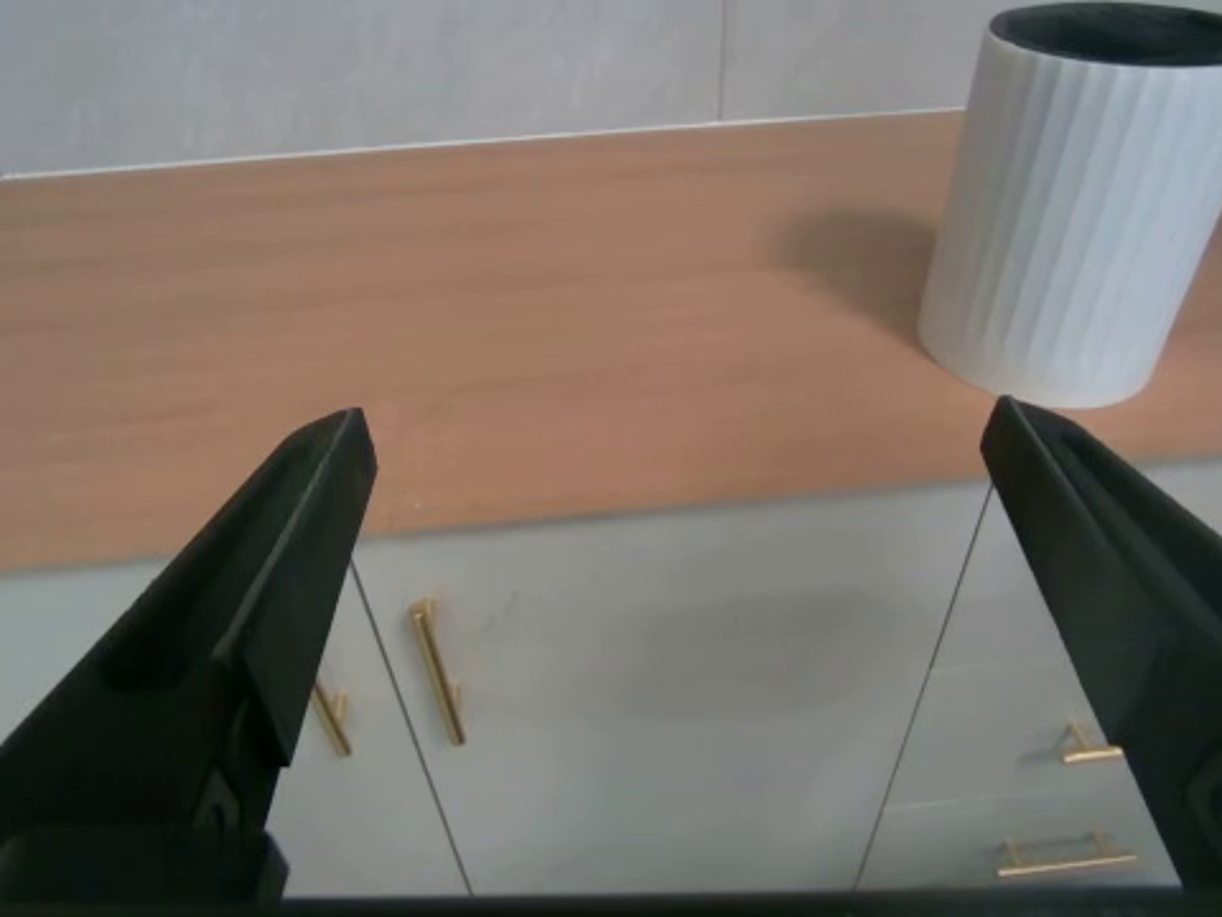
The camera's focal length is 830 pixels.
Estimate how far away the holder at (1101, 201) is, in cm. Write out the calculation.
True span ≈ 12.9 cm
Edge pixels: (957, 165), (1213, 230)
Span in the image = √((1213 - 957)² + (230 - 165)²) = 264 px
Distance from the camera = focal length · true span / span in the image = 830 · 12.9 / 264 = 40.6 cm
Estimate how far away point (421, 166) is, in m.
0.827
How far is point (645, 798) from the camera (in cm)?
71.1
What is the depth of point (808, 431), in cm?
48.4
